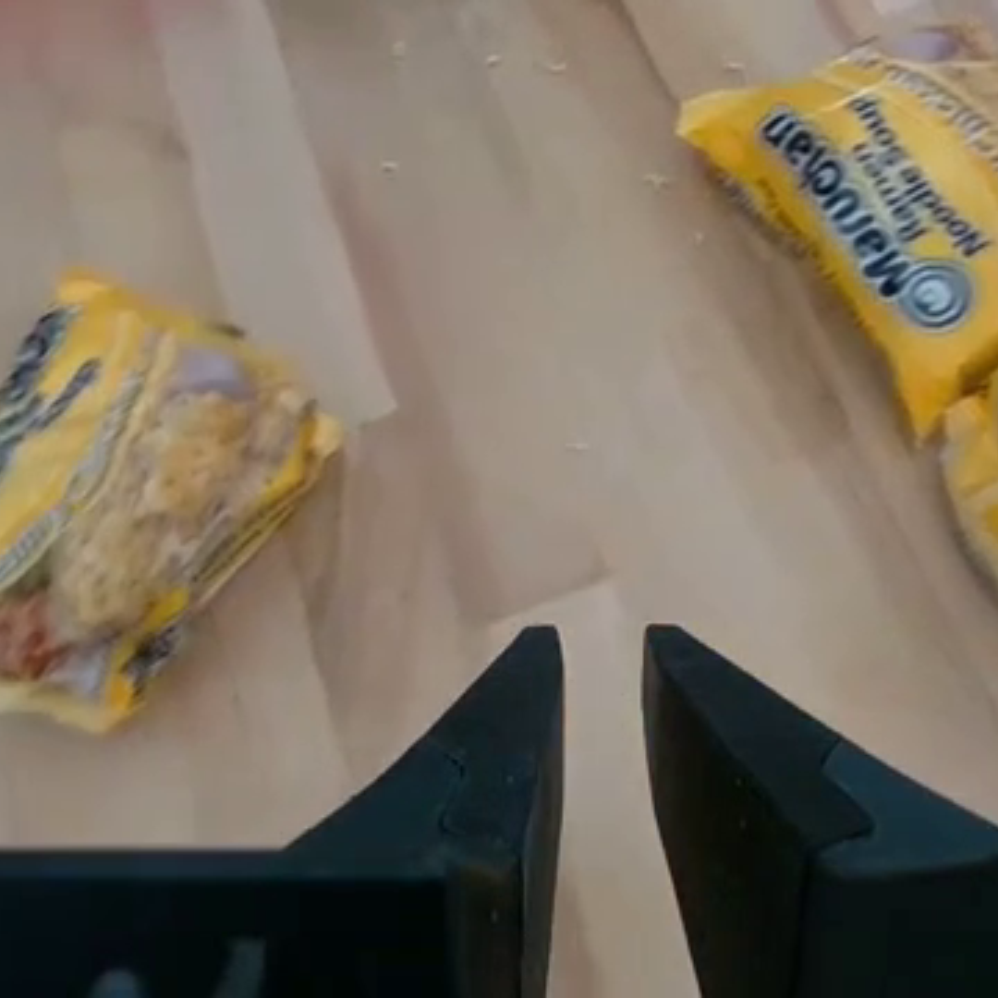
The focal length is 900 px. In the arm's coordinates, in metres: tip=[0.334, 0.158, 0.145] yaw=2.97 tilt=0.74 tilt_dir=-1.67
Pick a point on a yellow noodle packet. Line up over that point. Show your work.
Yellow noodle packet: pixel (98, 500)
Going straight down, the gripper lands at: (598, 779)
Gap right in the picture ≈ -0.139 m
Gap up in the picture ≈ 0.072 m
Picture right, in the arm's axes = (cos(yaw), sin(yaw)) = (cos(2.97), sin(2.97)) = (-0.985, 0.171)
Picture up, in the arm's axes = (-sin(yaw), cos(yaw)) = (-0.171, -0.985)
Move = gap right × picture right + gap up × picture up = -0.139 × (-0.985, 0.171) + 0.072 × (-0.171, -0.985) = (0.125, -0.095) m
New position = tip + move = (0.334, 0.158) + (0.125, -0.095) = (0.459, 0.063) m
Distance to move = √(0.125² + (-0.095)²) = 0.157 m
Lined up already (within 0.02 m)? 0.157 ≥ 0.02, so no
